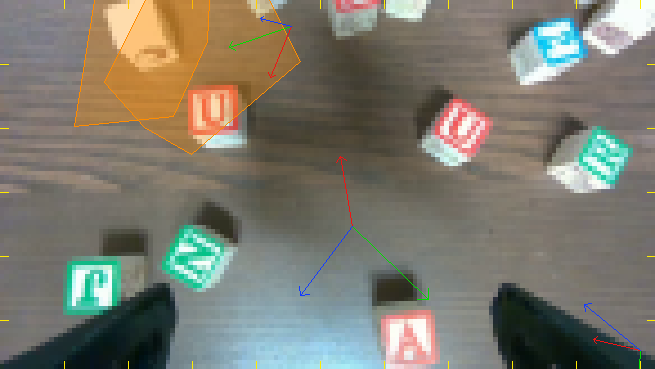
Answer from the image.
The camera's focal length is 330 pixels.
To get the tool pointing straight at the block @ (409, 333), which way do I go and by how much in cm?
4.6 centimetres right, 8.8 centimetres down
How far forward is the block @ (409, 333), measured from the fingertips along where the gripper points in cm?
6.3 centimetres
